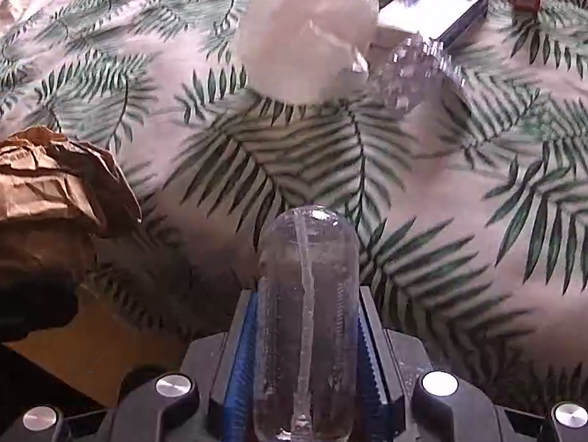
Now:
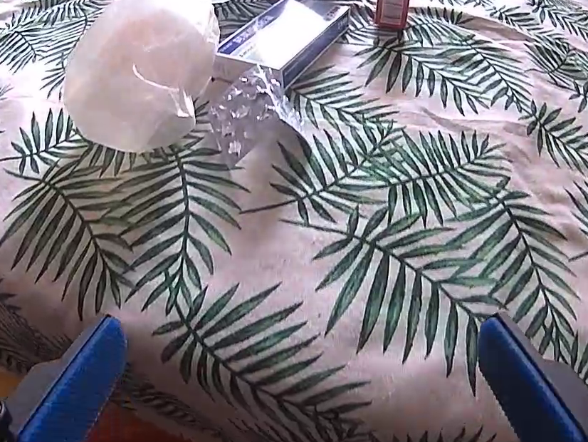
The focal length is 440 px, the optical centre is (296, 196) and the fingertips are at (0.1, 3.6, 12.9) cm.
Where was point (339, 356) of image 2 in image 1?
[508, 285]
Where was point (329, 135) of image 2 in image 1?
[485, 97]
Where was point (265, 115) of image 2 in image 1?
[432, 74]
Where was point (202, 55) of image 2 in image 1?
[368, 21]
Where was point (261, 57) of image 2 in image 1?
[418, 28]
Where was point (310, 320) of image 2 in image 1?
[481, 251]
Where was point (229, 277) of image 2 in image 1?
[406, 212]
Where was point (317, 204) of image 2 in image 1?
[481, 154]
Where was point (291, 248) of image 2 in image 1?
[460, 189]
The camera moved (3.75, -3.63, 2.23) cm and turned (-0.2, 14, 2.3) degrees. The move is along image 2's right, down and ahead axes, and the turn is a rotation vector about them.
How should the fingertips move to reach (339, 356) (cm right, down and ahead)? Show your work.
In image 1: (508, 285)
Lens distortion: noticeable, but triangulation still works here
Corrected for the turn = (508, 285) rotated by (0.2, -14, -2.3) degrees = (390, 270)
Parallax in y = 270 - 356 = -86 px
Pixels from centre = 270 - 196 = 74 px
Depth = (focal length × move down - pixels from centre × move ahead) / parallax = (440 × (-3.63) - 74 × 2.23) / (-86) = (-1597.2 - 165.02) / (-86) = -1762.22 / (-86) = 20.5 cm
Right of the camera ≈ 2.1 cm
Down from the camera ≈ 7.8 cm
Offset = (right, down, depth) - fingertips = (2.1, 7.8, 20.5) - (0.1, 3.6, 12.9) = (2.0, 4.2, 7.6) cm
Is that point where the fingertips would close? no
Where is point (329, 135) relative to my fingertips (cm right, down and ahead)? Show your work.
In image 1: (485, 97)
Lens distortion: too large to triangulate
Depth by eye ≈ 30.0 cm
Right of the camera = (x - centre x) × depth / focal length = (329 - 296) × 30.0 / 440 = 2.2 cm
Down from the camera = (y - centre y) × depth / focal length = (135 - 196) × 30.0 / 440 = -4.2 cm
Offset = (right, down, depth) - fingertips = (2.2, -4.2, 30.0) - (0.1, 3.6, 12.9) = (2.1, -7.8, 17.1) cm
Is that point where the fingertips would close? no
